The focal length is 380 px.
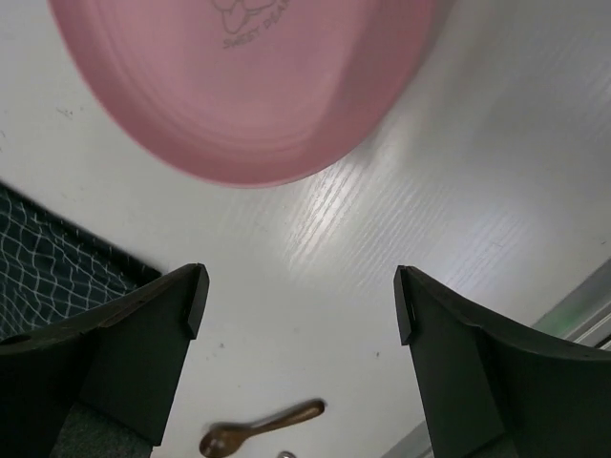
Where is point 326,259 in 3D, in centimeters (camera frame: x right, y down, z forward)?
(0.8, 2.1, 24.6)

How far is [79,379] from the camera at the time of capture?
7.5 centimetres

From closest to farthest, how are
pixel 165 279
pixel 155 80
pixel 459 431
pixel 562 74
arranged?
pixel 459 431 < pixel 165 279 < pixel 562 74 < pixel 155 80

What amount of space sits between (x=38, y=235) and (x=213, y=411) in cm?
22.7

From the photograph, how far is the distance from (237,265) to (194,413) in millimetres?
202

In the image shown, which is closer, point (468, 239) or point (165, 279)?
point (165, 279)

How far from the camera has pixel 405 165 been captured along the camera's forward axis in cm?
20.3

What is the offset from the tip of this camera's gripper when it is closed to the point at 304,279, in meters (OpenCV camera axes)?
(-0.001, 0.017, 0.110)

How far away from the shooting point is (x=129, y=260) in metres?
0.301

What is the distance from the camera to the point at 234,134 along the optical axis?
0.226 m

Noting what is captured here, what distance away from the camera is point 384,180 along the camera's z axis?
211 millimetres

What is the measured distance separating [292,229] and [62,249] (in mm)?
212

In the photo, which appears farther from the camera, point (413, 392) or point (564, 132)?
point (413, 392)

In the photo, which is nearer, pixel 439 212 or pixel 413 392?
pixel 439 212

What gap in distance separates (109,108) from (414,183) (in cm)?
18.0

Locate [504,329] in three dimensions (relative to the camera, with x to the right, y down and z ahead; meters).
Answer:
(0.042, 0.023, 0.083)

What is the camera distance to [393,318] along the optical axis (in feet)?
0.821

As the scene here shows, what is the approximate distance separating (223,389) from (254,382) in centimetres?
4.0

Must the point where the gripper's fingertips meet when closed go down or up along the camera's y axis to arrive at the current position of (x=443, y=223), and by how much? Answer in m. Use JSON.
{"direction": "up", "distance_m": 0.020}

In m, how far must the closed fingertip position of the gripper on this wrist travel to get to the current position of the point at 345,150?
0.069

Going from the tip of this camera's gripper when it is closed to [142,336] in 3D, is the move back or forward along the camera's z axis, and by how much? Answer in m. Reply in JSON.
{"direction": "back", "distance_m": 0.048}

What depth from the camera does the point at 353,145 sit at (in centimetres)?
18.0

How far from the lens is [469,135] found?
0.613 ft

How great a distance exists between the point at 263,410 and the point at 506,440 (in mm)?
308

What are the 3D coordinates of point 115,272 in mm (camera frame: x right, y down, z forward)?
(-156, 36, 294)

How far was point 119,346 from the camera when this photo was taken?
0.090m

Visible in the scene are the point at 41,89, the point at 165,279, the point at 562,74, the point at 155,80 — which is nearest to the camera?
the point at 165,279
